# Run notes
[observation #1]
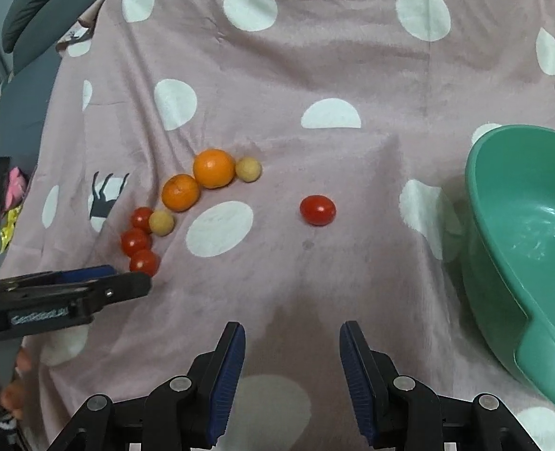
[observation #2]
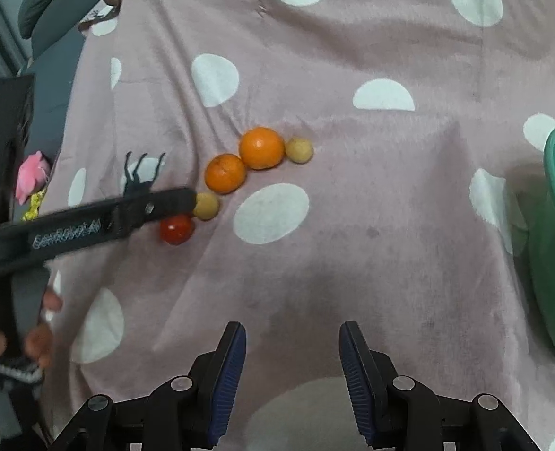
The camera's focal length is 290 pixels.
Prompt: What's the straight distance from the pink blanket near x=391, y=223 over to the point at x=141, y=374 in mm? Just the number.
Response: 205

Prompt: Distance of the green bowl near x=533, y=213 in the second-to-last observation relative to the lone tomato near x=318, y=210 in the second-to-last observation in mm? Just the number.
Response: 189

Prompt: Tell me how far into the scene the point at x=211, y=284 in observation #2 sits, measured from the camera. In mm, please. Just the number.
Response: 218

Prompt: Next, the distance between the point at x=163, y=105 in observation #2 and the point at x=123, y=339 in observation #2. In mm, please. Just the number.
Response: 260

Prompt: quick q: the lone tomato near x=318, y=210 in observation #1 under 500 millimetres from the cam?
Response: Yes.

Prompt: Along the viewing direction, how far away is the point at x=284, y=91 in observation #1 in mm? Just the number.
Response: 332

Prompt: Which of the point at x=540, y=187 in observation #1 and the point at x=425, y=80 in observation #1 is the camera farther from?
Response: point at x=425, y=80 in observation #1

